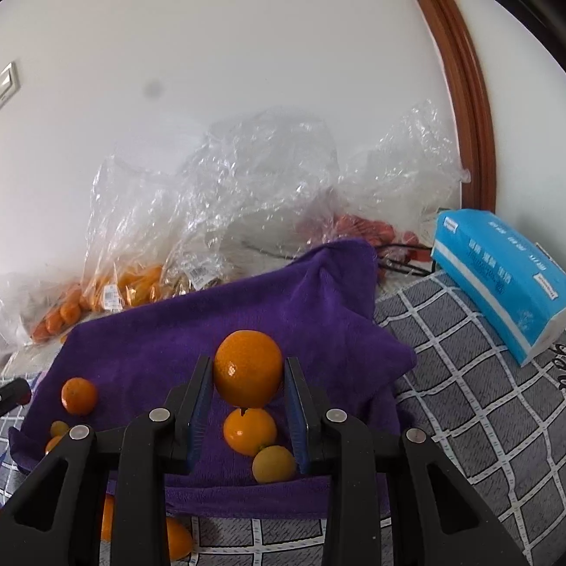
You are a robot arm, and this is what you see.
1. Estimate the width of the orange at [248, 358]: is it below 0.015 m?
no
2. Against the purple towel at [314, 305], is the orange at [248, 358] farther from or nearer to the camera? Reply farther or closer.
closer
